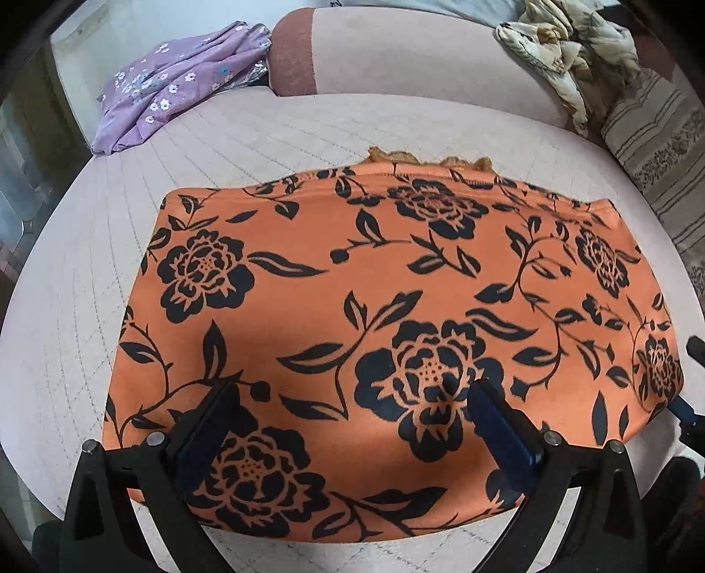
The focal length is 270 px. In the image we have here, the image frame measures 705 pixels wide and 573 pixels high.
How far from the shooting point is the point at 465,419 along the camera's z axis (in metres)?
0.113

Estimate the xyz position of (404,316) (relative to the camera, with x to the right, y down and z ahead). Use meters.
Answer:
(0.029, 0.008, 0.142)

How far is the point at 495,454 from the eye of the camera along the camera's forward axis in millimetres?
76

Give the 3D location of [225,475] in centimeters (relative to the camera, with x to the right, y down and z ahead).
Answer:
(-5.9, 8.2, 9.8)

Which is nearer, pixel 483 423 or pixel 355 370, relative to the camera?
pixel 483 423

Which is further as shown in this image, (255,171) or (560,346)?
(255,171)

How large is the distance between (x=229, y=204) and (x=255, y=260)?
7.6cm

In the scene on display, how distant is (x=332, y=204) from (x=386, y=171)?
0.219ft

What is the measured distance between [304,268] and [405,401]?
94 millimetres

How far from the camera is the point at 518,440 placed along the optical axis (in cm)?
6.4

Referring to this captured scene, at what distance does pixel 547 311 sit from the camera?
0.141 metres

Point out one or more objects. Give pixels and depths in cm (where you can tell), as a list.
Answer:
- lilac flowered cloth (176, 84)
- quilted cushion (273, 132): 30.6 cm
- orange floral garment (388, 318): 14.2 cm
- bolster (397, 57)
- crumpled cream printed fabric (569, 53)

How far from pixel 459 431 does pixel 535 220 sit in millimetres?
184

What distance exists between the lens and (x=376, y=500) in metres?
0.096

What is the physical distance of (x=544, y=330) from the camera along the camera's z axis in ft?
0.438

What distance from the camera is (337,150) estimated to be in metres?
0.270

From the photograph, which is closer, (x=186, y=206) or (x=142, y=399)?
(x=142, y=399)

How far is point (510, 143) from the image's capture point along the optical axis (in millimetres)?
306
